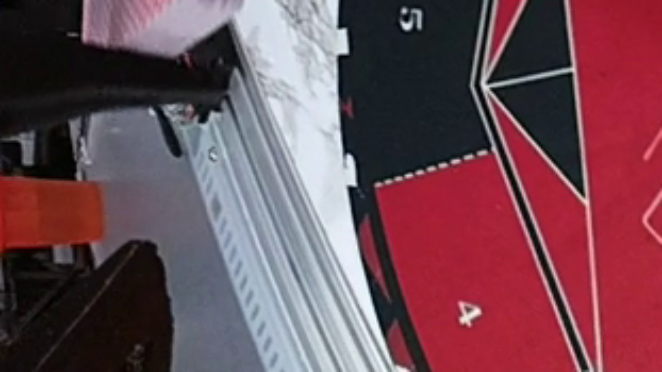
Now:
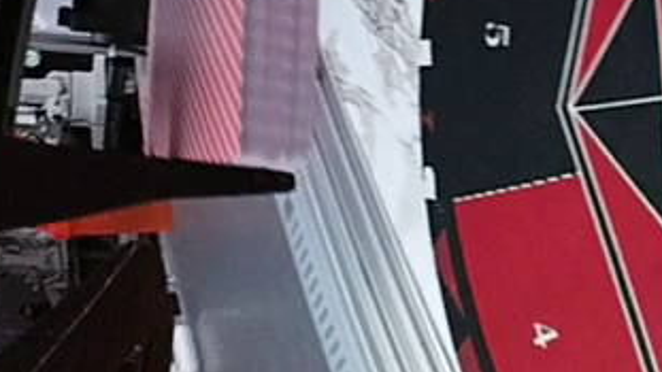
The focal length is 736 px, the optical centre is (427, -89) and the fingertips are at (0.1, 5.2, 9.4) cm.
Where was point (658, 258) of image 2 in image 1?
[574, 228]
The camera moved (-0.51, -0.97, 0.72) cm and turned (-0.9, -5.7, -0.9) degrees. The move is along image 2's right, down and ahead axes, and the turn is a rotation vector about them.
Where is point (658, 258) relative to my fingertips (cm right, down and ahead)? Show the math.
Match in image 1: (574, 228)
Lens distortion: too large to triangulate
Depth ≈ 19.3 cm
Right of the camera ≈ 6.8 cm
Down from the camera ≈ 10.2 cm
From the fingertips = (right, down, depth) - fingertips = (6.8, 10.2, 19.3) - (0.1, 5.2, 9.4) = (6.7, 5.0, 9.9) cm
Would the fingertips close on that exact spot? no
